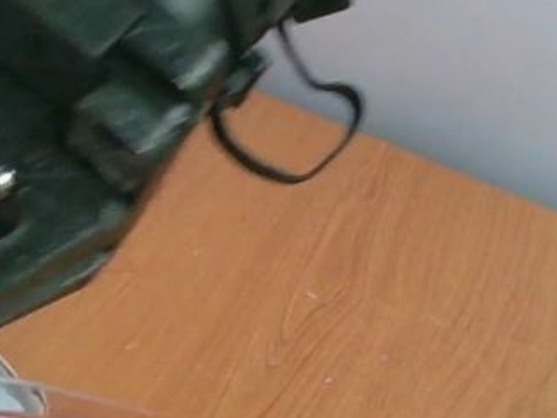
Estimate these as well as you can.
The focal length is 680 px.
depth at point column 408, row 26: 67 cm
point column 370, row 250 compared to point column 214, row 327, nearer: point column 214, row 327
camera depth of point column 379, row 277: 52 cm
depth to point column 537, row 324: 52 cm
